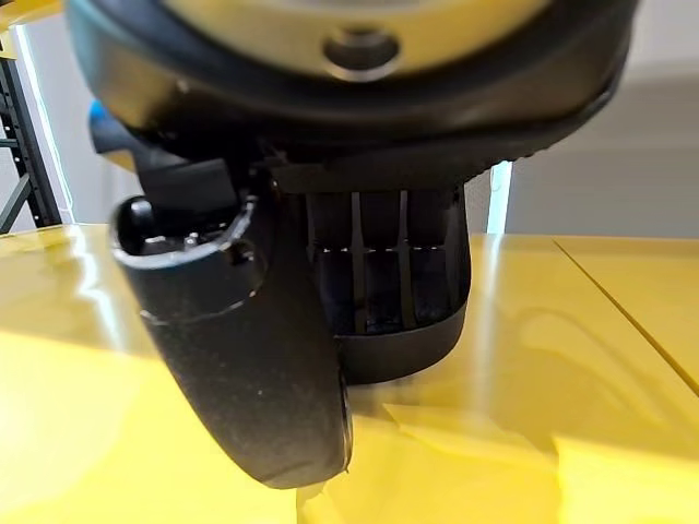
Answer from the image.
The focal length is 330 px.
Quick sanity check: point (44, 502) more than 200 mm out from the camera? no
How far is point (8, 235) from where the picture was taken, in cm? It's roughly 60.3 cm from the lens.
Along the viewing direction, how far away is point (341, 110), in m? Looks like 0.051 m.
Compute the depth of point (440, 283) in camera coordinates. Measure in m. 0.123 m.
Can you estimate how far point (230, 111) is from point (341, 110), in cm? I get 1.7 cm.
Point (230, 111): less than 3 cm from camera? no
